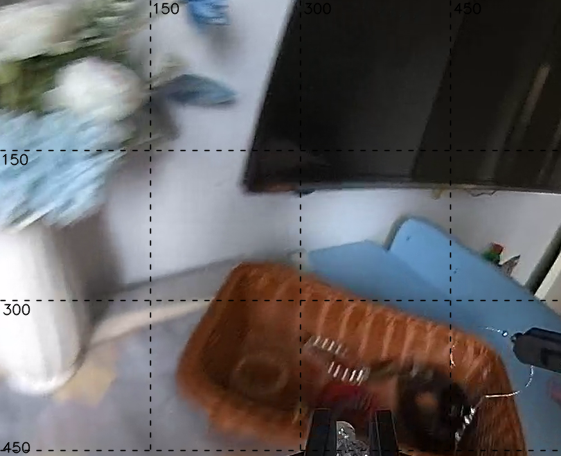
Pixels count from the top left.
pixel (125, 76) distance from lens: 23.1 centimeters
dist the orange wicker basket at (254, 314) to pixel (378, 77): 25.4 centimeters
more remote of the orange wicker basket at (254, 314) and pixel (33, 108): the orange wicker basket at (254, 314)
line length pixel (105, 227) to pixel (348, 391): 27.5 centimeters
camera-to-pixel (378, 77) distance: 35.6 centimeters
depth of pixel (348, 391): 34.9 centimeters
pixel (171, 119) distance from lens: 37.9 centimeters
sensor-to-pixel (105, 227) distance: 39.2 centimeters
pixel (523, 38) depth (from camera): 44.6 centimeters
